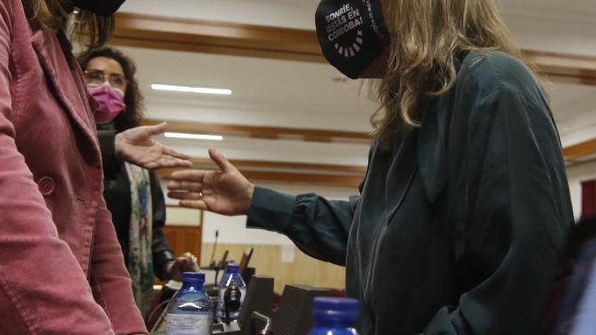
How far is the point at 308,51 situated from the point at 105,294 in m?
4.95

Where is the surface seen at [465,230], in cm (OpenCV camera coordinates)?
(25, 9, 107)

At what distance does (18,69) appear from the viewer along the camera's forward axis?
3.17 feet

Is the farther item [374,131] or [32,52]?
[374,131]

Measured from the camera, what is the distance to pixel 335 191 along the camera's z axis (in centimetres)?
1496

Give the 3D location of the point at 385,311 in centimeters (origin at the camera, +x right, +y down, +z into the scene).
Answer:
(14, 22, 111)

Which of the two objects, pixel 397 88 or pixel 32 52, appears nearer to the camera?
pixel 32 52

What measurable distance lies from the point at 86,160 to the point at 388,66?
0.59 meters

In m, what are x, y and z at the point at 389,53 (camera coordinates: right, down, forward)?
(0.18, -0.22, 1.40)

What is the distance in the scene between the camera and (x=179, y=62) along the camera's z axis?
26.4ft

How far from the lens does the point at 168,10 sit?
576 cm

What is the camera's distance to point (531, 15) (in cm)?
601

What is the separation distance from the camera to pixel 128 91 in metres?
3.23

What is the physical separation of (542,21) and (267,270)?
9638mm

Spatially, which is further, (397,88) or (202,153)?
(202,153)

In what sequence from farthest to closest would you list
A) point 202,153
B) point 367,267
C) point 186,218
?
1. point 186,218
2. point 202,153
3. point 367,267

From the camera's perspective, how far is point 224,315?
2427 mm

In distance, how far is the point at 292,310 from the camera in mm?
1280

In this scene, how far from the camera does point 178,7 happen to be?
5.77 m

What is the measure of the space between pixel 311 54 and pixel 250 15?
62 cm

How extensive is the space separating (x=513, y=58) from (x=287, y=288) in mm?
610

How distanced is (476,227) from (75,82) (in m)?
0.65

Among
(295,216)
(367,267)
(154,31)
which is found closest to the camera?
(367,267)
